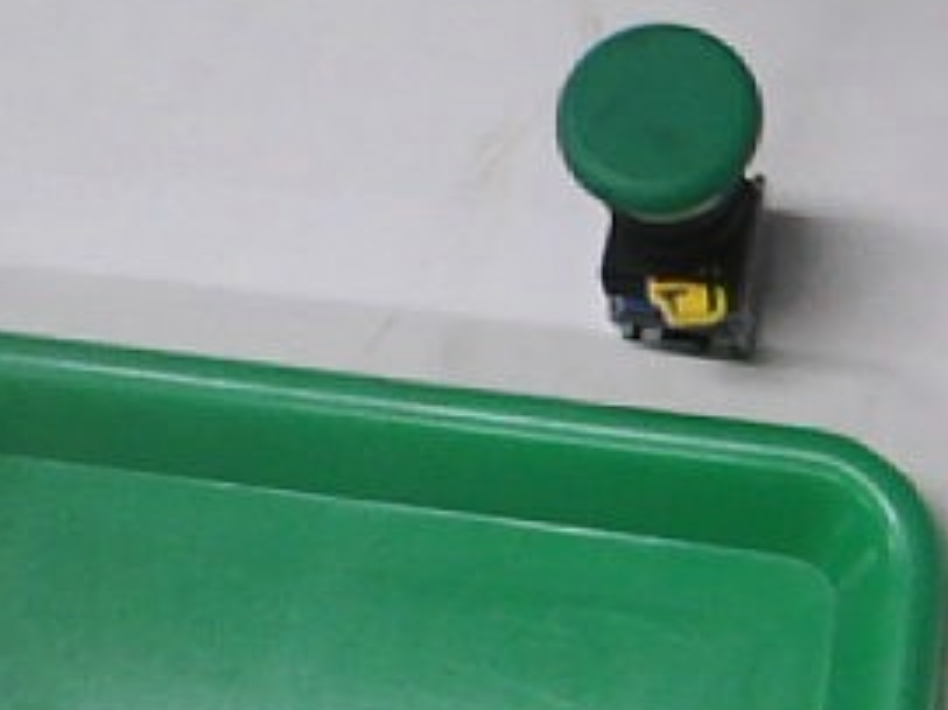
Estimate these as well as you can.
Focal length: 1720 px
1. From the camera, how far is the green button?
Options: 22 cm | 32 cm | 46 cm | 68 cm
32 cm
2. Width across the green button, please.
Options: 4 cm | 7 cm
4 cm
